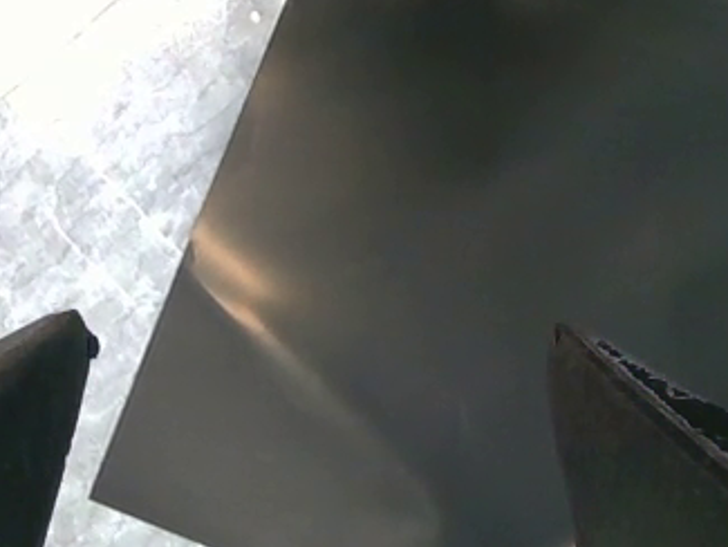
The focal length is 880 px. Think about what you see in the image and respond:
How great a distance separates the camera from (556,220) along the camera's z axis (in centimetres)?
27.1

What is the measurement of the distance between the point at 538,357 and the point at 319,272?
0.076 m

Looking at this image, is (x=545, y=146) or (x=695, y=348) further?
(x=695, y=348)

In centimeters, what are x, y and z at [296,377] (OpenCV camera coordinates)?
(-2.2, 3.4, 28.7)

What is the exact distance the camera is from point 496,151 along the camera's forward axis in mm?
264

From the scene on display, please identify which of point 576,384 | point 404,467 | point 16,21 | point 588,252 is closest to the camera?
point 576,384

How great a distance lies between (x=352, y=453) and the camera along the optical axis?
296mm

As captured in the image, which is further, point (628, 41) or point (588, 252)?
point (588, 252)

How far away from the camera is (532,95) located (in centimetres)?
25.9

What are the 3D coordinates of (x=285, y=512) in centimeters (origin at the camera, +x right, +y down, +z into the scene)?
(-2.7, 8.1, 30.3)

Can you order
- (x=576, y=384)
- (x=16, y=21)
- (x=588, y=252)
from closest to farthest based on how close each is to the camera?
(x=576, y=384)
(x=16, y=21)
(x=588, y=252)

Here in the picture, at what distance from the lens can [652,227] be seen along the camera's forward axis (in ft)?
0.894

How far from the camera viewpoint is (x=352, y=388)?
0.289 m

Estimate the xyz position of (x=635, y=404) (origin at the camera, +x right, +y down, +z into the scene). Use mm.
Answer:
(32, 16, 106)

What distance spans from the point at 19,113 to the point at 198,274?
7.2cm

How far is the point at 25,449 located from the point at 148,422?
17.0cm

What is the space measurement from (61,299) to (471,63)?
147 mm

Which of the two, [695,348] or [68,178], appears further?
[695,348]

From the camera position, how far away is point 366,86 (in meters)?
0.257

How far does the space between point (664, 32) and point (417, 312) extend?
11.2 cm

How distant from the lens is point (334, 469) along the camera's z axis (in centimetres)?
29.8

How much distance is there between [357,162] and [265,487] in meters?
0.116

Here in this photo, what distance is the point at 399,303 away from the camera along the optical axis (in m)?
0.279
